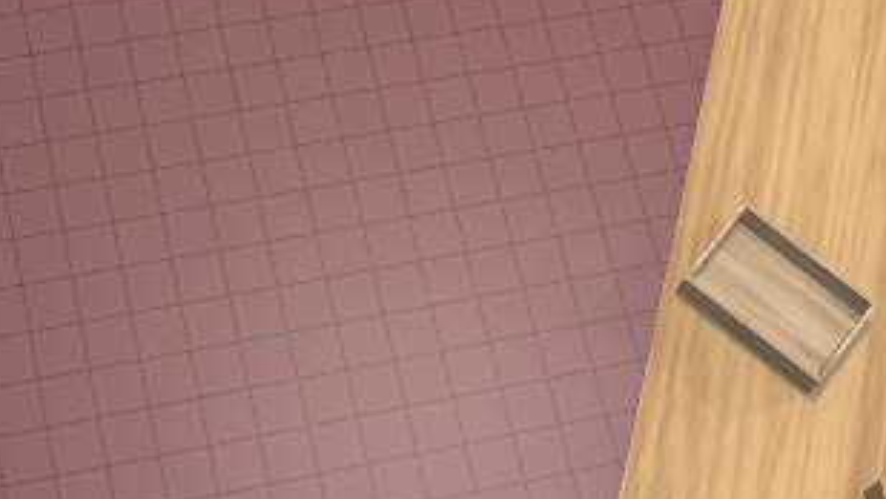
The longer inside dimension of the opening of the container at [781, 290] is 0.079 m.
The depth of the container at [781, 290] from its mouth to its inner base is 0.018 m.
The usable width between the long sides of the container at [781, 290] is 0.049 m.
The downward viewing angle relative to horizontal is 68 deg.
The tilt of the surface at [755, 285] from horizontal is 0 deg.
